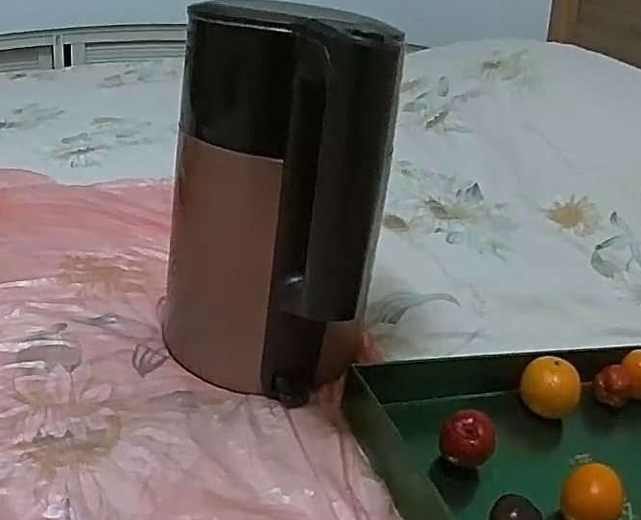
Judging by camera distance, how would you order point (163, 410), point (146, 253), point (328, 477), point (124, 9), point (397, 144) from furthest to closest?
point (124, 9) → point (397, 144) → point (146, 253) → point (163, 410) → point (328, 477)

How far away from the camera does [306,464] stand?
0.301 metres

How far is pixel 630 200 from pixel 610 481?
23.02 inches

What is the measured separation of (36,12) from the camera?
68.96 inches

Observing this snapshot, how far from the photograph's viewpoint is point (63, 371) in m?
0.336

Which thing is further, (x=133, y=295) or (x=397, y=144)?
(x=397, y=144)

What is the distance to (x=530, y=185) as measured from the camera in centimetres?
80.2

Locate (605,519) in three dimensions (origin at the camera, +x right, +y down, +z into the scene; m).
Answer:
(0.158, 0.125, 0.266)

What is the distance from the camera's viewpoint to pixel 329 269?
284mm

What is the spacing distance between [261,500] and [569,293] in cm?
41.2

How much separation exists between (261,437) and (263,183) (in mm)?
141

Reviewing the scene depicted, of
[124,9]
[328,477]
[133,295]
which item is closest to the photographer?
[328,477]

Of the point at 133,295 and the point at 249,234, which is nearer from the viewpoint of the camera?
the point at 249,234

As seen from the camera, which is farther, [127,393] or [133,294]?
[133,294]

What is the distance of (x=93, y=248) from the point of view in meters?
0.490

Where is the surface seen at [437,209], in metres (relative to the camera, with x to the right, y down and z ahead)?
(0.140, -0.063, 0.701)

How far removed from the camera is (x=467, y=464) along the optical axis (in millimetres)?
303

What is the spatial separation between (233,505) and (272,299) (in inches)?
5.04

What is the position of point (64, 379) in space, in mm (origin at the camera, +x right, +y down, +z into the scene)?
(-155, 70, 330)

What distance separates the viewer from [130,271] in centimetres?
46.8

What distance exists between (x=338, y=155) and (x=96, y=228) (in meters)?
0.336

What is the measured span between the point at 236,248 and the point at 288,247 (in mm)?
32

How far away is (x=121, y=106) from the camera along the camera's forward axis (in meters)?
1.040
